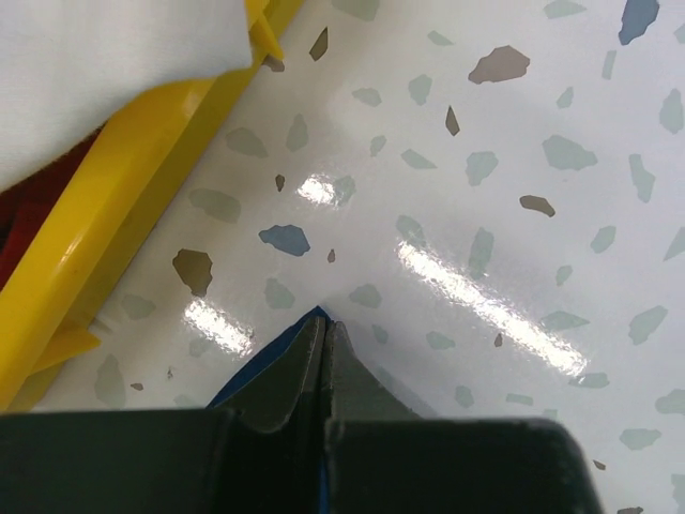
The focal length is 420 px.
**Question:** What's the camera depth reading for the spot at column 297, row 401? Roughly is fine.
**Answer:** 8cm

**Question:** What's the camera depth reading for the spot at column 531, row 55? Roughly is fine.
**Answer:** 15cm

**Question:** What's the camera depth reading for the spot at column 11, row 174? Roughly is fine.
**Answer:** 9cm

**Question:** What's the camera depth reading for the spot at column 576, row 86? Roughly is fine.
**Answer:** 16cm

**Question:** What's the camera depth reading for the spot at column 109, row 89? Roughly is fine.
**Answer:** 7cm

